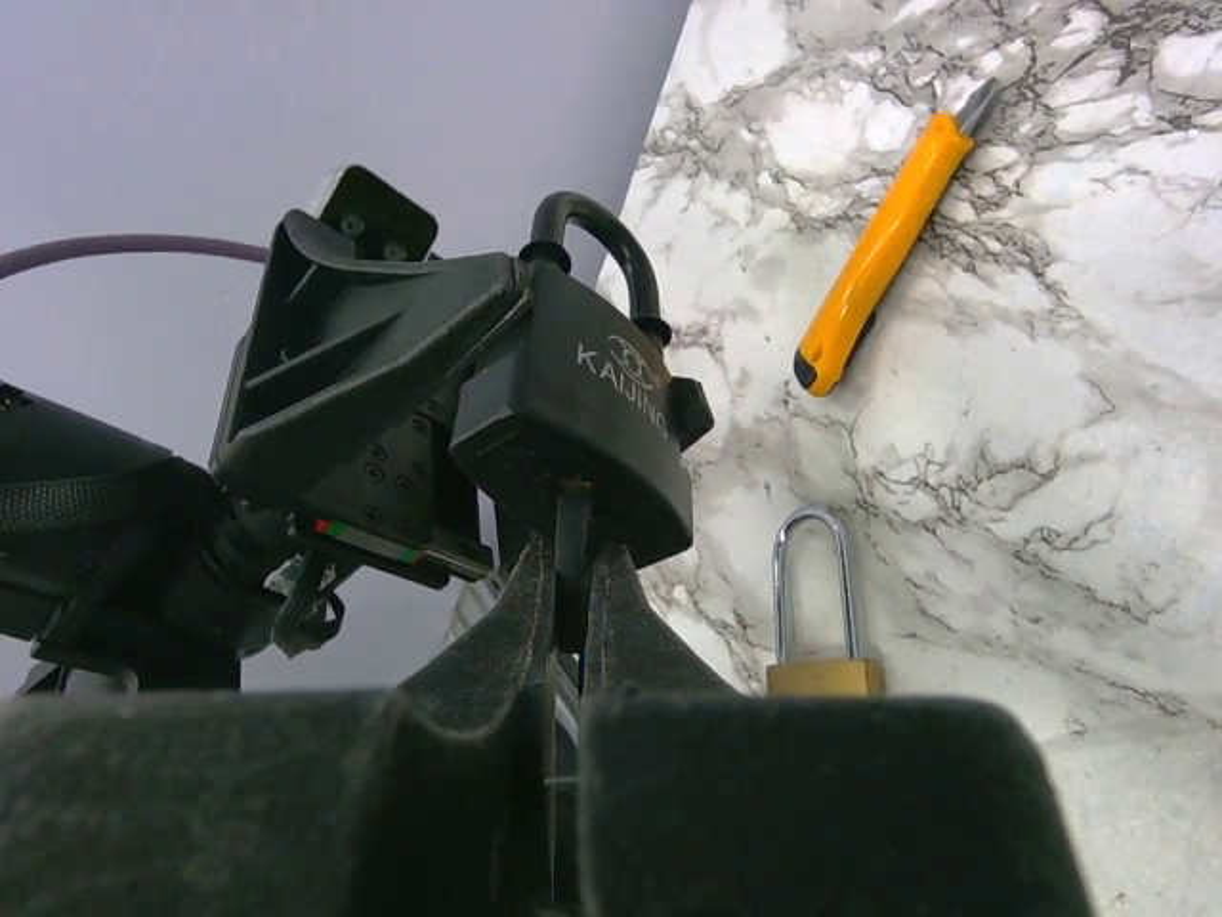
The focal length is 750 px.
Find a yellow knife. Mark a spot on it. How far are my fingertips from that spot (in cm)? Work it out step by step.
Where the fingertips would meet: at (587, 562), depth ≈ 14.9 cm
Yellow knife: at (888, 230), depth ≈ 32.0 cm
Forward = object depth − fingertip depth = 32.0 − 14.9 = 17.1 cm
Right of the fingertips ≈ 12.3 cm
Down from the fingertips ≈ -12.0 cm
Straight-line distance = √(forward² + right² + down²) = √(17.1² + 12.3² + (-12.0)²) = 24.2 cm
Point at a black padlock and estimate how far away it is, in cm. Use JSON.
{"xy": [573, 411], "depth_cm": 14.5}
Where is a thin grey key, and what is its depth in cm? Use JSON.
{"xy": [569, 535], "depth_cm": 14.0}
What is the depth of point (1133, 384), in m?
0.243
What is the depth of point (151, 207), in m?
0.486
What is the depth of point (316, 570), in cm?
23.0
